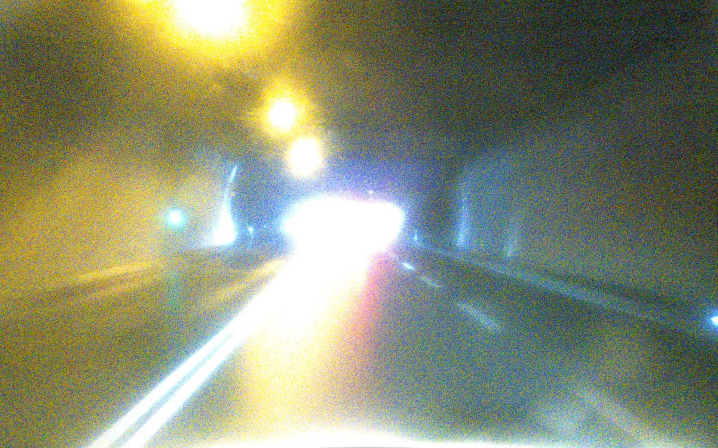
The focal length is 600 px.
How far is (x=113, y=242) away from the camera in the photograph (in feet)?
59.0

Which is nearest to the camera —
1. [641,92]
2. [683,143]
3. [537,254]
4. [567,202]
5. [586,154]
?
[683,143]

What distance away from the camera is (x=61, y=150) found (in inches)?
563

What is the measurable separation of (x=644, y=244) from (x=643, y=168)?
68.8 inches

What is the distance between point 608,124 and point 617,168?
1.10m

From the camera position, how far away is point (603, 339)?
316 inches

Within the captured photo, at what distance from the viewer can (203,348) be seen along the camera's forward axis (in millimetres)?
7226

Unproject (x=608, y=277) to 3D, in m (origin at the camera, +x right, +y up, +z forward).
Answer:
(6.29, -1.41, 15.57)

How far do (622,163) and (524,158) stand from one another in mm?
7603

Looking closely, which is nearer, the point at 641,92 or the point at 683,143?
the point at 683,143

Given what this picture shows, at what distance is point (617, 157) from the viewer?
1553 cm

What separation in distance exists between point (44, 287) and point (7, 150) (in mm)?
3206

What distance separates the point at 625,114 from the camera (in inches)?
565

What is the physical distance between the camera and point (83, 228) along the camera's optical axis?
15.5m

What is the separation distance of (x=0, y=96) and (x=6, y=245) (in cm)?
282

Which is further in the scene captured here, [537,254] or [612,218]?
[537,254]

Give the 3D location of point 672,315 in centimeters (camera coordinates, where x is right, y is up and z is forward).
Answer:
(511, -151, 1003)

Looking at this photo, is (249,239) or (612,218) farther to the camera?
(249,239)

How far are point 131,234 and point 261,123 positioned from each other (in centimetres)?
659

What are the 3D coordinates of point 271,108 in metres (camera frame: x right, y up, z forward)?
(-2.82, 3.23, 18.20)

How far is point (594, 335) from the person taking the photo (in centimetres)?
861

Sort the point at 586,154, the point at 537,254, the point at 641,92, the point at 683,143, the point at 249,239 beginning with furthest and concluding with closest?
1. the point at 249,239
2. the point at 537,254
3. the point at 586,154
4. the point at 641,92
5. the point at 683,143

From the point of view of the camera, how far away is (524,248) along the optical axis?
23.2m
